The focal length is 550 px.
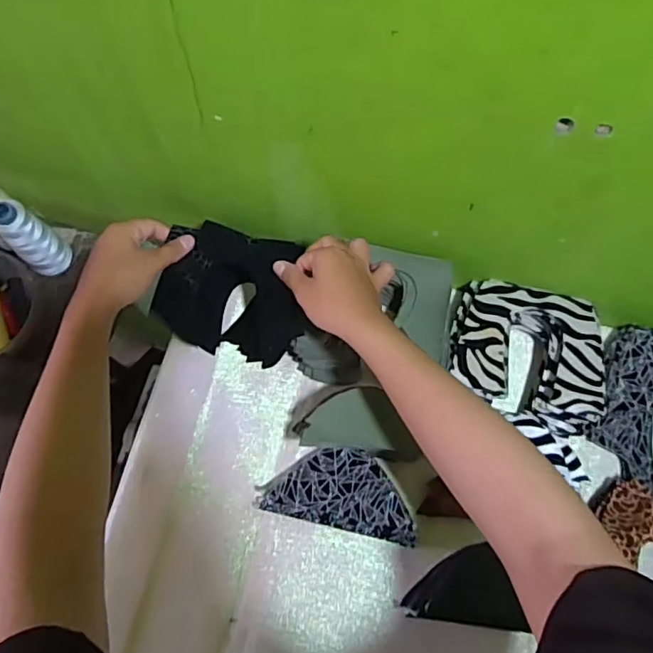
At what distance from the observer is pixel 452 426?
0.41 metres

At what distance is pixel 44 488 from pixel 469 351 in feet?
1.30

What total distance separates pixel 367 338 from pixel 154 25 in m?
0.28

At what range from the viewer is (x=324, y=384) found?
0.61 metres

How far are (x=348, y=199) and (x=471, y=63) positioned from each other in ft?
0.67

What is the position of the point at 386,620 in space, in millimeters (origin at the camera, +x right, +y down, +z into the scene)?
(58, 285, 531)

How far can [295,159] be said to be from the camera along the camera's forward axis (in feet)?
1.59

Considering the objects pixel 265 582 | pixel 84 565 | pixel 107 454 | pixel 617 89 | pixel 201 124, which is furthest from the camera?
pixel 265 582

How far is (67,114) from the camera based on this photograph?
0.52 m

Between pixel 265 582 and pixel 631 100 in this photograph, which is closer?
pixel 631 100

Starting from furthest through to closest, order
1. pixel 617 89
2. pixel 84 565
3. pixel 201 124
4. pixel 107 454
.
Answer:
pixel 201 124
pixel 107 454
pixel 84 565
pixel 617 89

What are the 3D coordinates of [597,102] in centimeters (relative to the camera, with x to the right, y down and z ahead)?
(17.0, -14.1, 34.1)

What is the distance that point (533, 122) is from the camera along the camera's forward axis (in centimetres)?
36.8

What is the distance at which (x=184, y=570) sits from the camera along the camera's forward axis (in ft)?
1.78

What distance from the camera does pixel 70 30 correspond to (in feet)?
1.33

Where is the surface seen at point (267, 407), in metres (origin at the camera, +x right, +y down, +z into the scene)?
(-0.064, 0.087, 0.590)

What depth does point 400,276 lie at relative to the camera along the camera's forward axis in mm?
583

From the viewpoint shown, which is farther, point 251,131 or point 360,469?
point 360,469

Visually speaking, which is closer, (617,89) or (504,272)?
(617,89)

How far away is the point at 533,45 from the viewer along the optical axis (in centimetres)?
31.8

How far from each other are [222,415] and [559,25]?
45.4 centimetres

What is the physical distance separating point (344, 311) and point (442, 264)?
148 millimetres

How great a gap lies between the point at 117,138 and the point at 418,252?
32.1 cm
